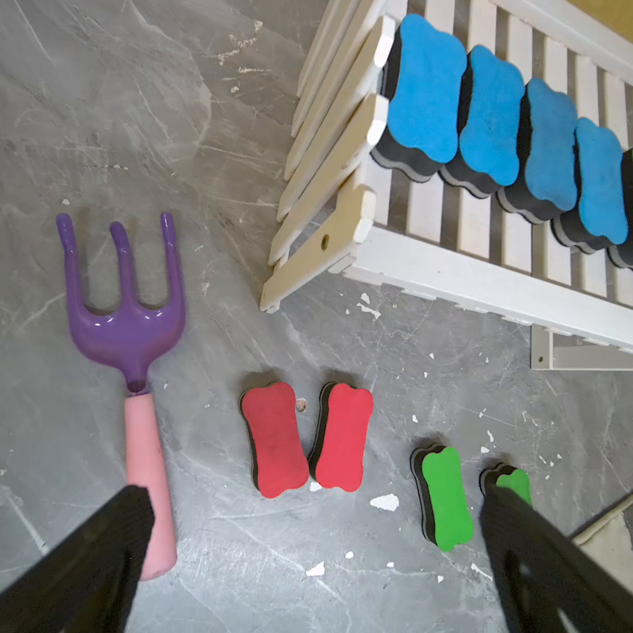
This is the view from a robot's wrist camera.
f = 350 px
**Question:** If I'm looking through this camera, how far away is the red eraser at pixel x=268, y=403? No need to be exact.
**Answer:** The red eraser at pixel x=268, y=403 sits about 25cm away.

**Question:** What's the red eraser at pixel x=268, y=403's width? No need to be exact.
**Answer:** Close to 3cm.

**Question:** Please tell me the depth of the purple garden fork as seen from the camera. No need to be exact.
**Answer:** About 24cm.

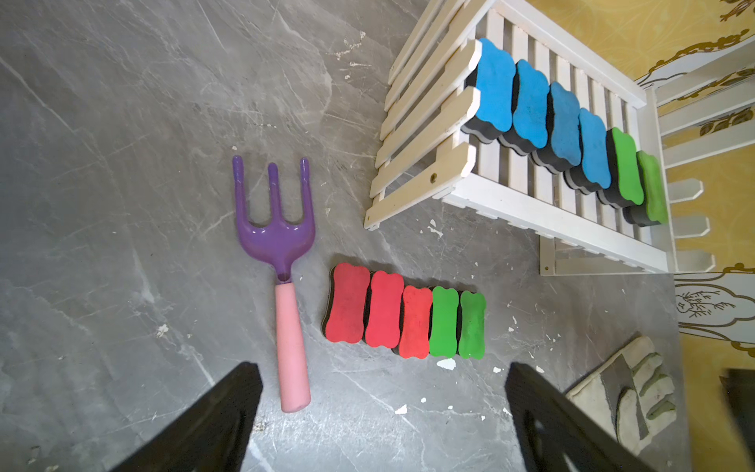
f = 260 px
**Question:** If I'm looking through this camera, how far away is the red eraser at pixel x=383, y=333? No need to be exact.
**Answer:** The red eraser at pixel x=383, y=333 sits about 27cm away.

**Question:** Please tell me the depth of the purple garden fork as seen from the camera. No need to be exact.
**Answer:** About 26cm.

